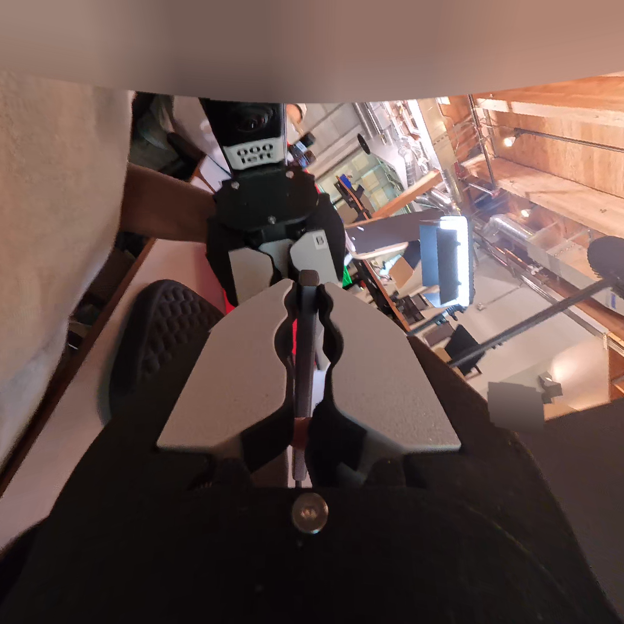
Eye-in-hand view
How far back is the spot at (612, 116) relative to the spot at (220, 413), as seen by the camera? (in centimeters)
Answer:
232.2 cm
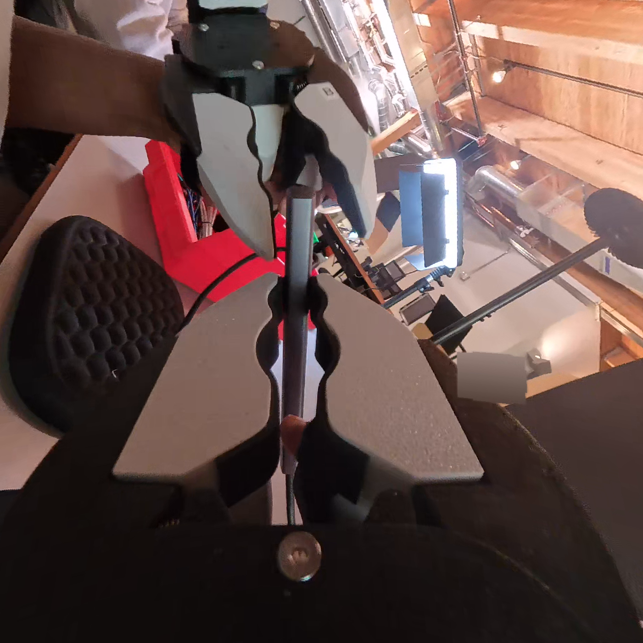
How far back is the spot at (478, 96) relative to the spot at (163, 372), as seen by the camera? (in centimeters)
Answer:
489.3 cm
